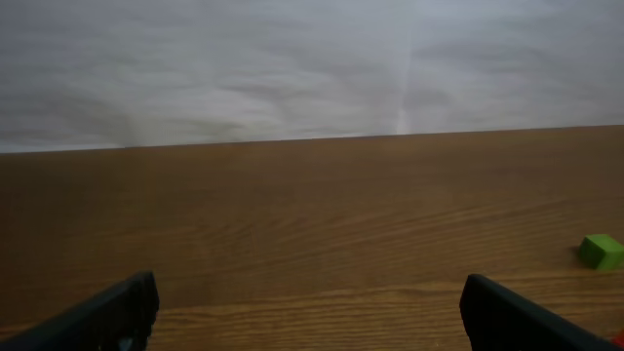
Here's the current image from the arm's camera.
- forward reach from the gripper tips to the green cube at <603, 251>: 8.1 inches.
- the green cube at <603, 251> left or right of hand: Right.
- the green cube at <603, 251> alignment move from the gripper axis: 11.7 inches to the right, then 5.6 inches down.
